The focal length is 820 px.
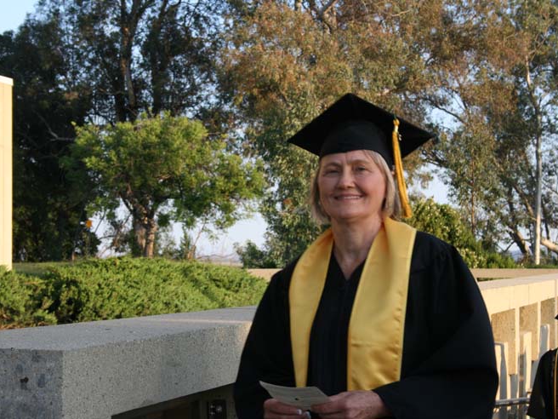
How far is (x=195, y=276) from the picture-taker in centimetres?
940

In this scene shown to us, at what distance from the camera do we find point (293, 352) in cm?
264

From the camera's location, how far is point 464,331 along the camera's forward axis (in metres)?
2.38

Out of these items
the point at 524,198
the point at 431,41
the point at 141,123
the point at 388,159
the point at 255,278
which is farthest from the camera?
the point at 524,198

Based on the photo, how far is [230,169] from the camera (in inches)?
833

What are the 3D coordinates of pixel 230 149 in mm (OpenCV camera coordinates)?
(-1641, -2047, 27938)

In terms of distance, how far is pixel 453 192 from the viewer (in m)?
28.9

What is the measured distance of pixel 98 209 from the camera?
23.4m

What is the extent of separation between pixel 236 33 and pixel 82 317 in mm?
18547

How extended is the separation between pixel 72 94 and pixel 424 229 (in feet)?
52.3

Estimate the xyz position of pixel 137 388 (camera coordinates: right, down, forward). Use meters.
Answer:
(-0.47, 0.59, 2.70)

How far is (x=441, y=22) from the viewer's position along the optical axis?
28.2 metres

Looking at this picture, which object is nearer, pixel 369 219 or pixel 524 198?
pixel 369 219

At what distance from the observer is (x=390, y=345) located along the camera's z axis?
2.48 m

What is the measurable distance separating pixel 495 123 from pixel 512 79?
2.21 m

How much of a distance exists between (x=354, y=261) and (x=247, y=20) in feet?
72.6

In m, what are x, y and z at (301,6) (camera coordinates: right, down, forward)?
(0.72, -6.47, 26.13)

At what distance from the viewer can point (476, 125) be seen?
93.4 feet

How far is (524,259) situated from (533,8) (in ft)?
31.1

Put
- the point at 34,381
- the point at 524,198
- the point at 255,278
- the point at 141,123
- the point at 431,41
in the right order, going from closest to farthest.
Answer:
the point at 34,381 < the point at 255,278 < the point at 141,123 < the point at 431,41 < the point at 524,198

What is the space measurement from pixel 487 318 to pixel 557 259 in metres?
32.6

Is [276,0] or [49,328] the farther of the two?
[276,0]

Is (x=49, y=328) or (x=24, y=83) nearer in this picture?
(x=49, y=328)
